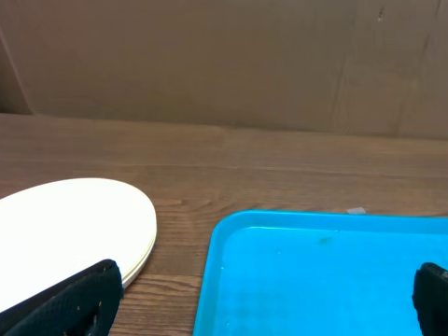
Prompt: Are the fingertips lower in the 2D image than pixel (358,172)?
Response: yes

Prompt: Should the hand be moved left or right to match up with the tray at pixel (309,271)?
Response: right

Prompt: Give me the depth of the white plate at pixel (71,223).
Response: 13.3 inches

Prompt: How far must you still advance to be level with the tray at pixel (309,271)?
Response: 6.3 inches

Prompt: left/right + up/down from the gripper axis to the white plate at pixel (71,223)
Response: left: 8.7 inches and down: 5.2 inches

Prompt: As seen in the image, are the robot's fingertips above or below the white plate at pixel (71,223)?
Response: below

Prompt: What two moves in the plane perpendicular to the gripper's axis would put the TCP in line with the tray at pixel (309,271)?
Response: right: 1.6 inches and down: 6.1 inches

